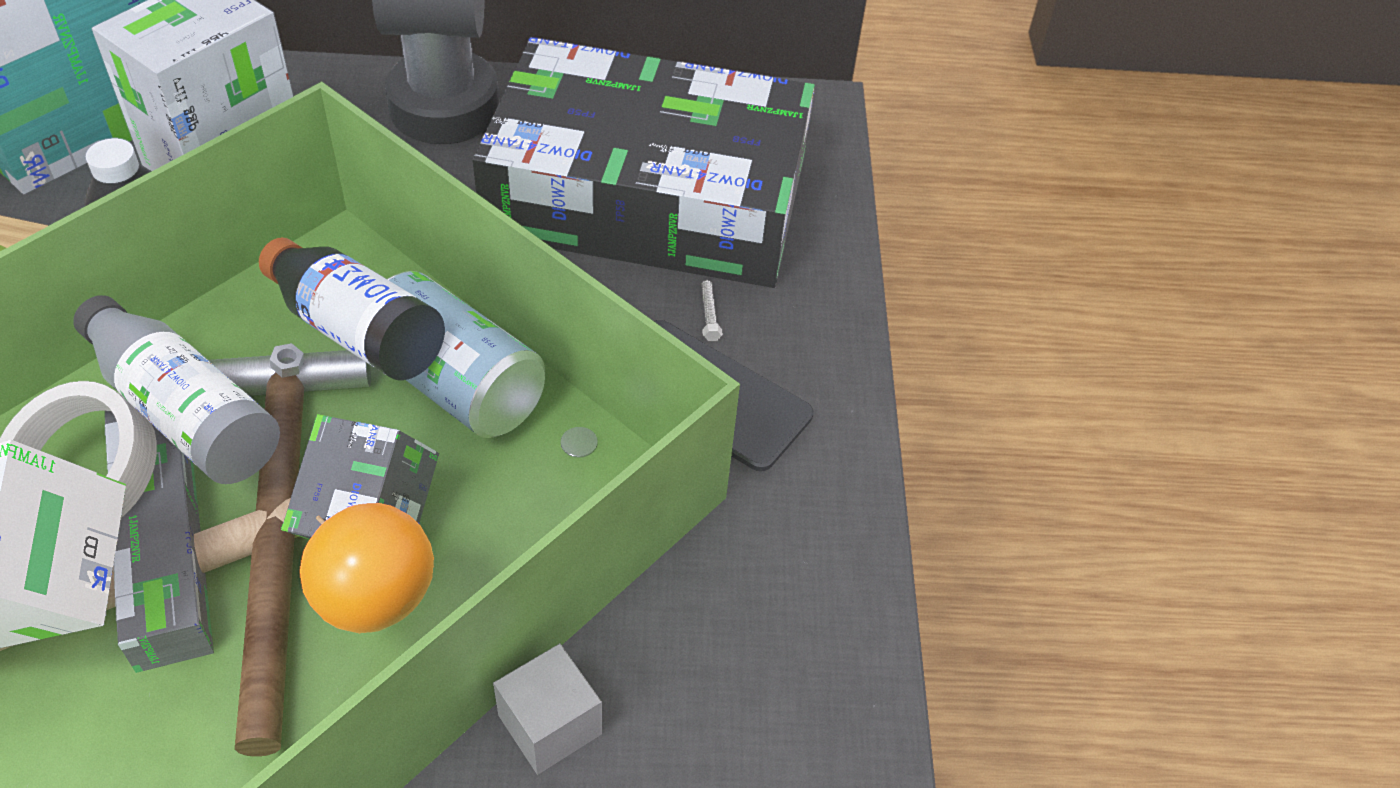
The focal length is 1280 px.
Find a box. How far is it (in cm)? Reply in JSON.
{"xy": [160, 564], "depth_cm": 75.8}
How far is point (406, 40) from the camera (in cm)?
101.6
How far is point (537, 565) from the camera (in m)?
0.692
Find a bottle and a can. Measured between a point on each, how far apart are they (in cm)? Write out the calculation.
Bottle: pixel (179, 391), depth ~ 75.4 cm
Can: pixel (476, 364), depth ~ 81.9 cm
Difference across the image ~ 16.4 cm
Depth difference = 81.9 - 75.4 = 6.5 cm
Straight-line distance = sqrt(difference across the image**2 + depth difference**2) = sqrt(16.4**2 + 6.5**2) = 17.6 cm
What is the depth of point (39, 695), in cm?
74.1
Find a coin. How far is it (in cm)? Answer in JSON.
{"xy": [579, 442], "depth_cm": 87.4}
